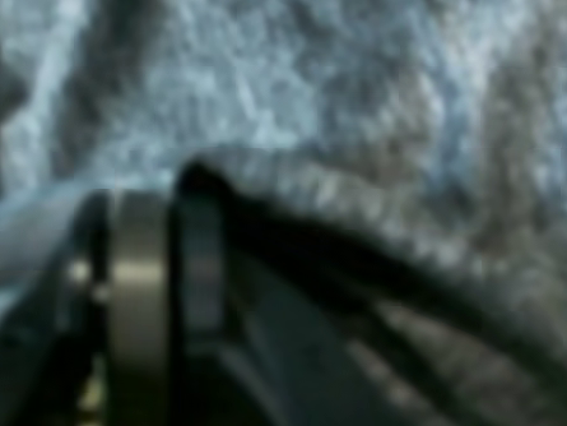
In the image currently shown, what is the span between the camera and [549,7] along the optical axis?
0.137m

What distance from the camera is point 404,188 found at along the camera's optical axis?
139 mm

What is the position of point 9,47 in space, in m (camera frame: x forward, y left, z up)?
(0.153, 0.062, 0.037)

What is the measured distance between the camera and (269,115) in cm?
14.4

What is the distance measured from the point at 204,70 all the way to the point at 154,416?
0.081 m

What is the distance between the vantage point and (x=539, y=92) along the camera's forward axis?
13.7 centimetres

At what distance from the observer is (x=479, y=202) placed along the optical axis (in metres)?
0.133

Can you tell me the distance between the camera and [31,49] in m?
0.153

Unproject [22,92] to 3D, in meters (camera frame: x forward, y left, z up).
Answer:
(0.151, 0.058, 0.027)

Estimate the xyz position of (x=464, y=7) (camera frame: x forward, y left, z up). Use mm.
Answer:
(145, -33, 38)

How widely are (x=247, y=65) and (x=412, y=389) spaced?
0.238 ft

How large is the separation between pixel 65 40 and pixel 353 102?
0.208 ft

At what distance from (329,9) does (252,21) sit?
16mm

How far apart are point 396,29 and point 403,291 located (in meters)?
0.060

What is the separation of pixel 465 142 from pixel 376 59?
2.5cm

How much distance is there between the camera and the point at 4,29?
0.154 m

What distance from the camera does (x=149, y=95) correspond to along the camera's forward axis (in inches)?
5.85

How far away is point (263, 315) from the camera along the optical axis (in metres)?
0.088
